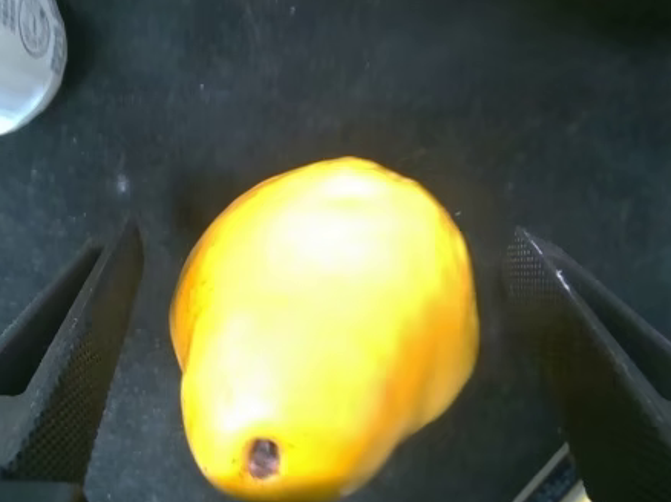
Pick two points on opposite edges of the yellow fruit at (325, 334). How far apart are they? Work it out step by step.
Physical span ≈ 6.0 cm
Edge pixels: (300, 169), (349, 491)
Span in pixels = √((349 − 300)² + (491 − 169)²) = 326 px
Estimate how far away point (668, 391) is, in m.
0.081
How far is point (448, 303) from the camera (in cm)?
9.1
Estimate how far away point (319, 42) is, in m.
0.130
